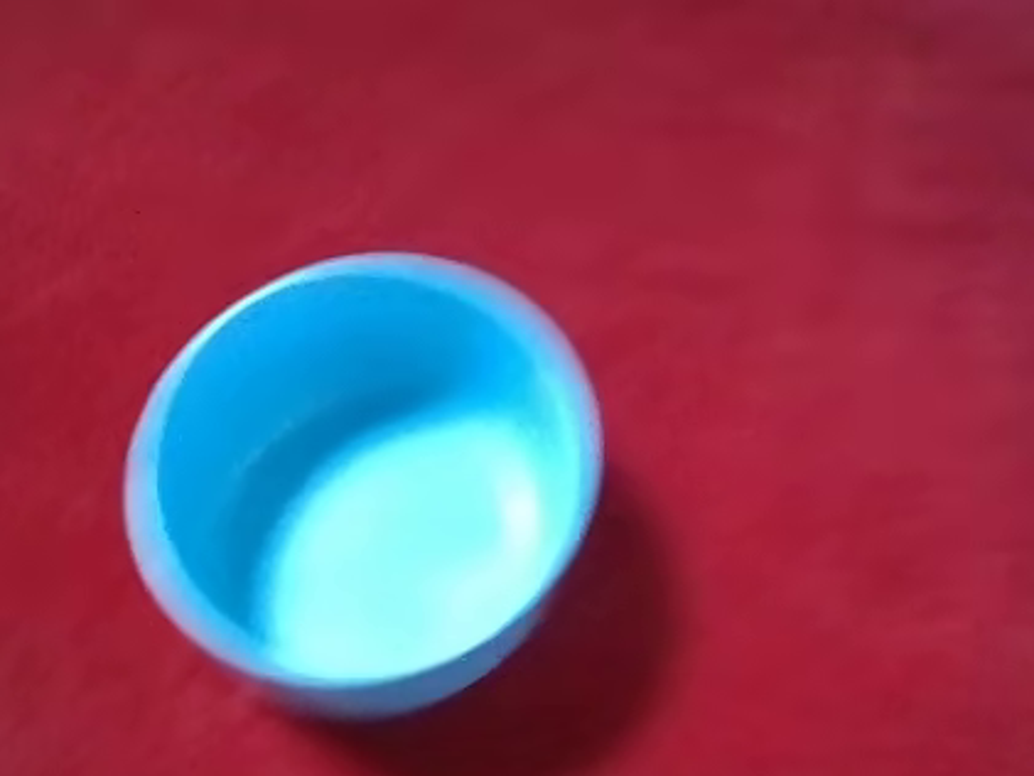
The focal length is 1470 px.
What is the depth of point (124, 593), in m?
0.420
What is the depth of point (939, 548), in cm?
42.5
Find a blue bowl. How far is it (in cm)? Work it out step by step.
Position in the image: (148, 494)
Edge pixels: (175, 360), (554, 588)
Size in the image = √((554 - 175)² + (588 - 360)²) = 442 px
True size ≈ 11.5 cm
Depth = focal length × true size / size in the image = 1470 × 11.5 / 442 = 38.2 cm
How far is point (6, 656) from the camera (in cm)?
41.3
